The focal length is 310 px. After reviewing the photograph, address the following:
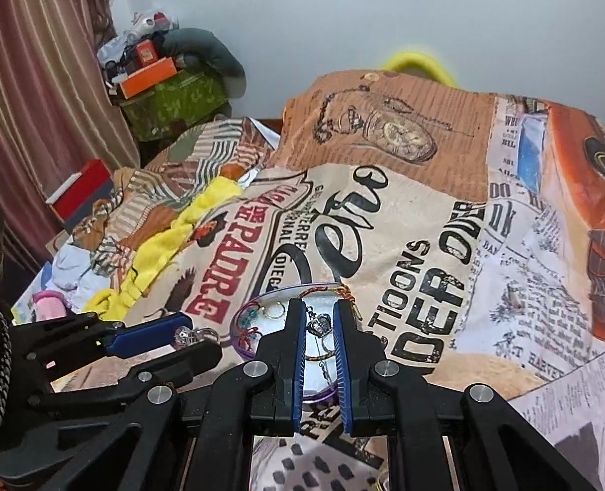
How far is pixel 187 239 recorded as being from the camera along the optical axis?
0.366 m

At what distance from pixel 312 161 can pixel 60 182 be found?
62.25 inches

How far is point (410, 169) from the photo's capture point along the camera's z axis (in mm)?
410

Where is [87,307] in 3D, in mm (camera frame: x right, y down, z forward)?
(-458, 136, 528)

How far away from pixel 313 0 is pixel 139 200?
3.521ft

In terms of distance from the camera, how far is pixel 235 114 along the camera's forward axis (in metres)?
1.694

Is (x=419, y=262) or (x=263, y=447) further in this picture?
(x=419, y=262)

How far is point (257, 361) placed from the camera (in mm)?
82

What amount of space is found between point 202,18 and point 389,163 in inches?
60.49

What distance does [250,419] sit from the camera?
0.066 metres

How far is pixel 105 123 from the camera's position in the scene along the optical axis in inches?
53.67

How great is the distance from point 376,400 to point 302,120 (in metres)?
0.543

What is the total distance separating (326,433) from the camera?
0.572 feet

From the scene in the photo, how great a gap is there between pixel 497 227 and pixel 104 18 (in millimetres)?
2220

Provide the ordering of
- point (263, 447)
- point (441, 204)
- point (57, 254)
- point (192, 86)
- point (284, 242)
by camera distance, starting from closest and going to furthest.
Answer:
point (263, 447) < point (284, 242) < point (441, 204) < point (57, 254) < point (192, 86)

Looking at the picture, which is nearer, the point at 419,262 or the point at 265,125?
the point at 419,262

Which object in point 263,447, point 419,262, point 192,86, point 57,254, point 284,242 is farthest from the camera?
point 192,86

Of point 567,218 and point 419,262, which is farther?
point 567,218

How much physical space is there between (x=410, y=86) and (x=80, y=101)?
1658 mm

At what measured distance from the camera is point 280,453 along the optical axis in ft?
0.537

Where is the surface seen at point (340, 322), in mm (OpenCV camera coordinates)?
(13, 26, 103)

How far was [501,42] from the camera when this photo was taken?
2.606ft

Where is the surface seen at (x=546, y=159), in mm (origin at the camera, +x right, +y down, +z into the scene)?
(440, -153, 411)
